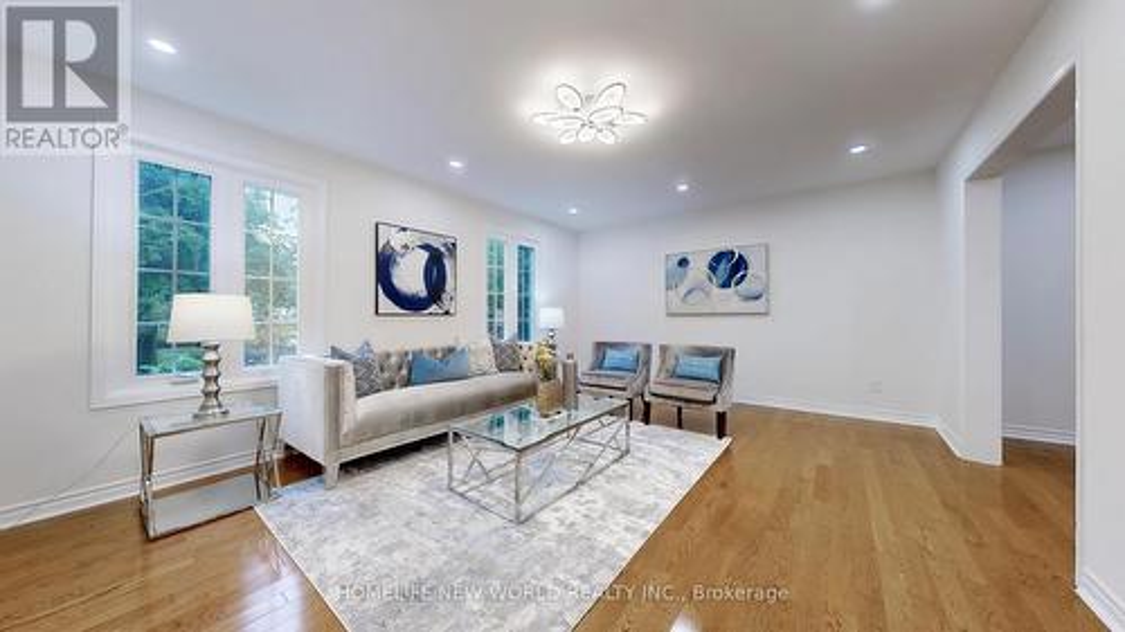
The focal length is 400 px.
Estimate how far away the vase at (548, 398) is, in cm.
286.3
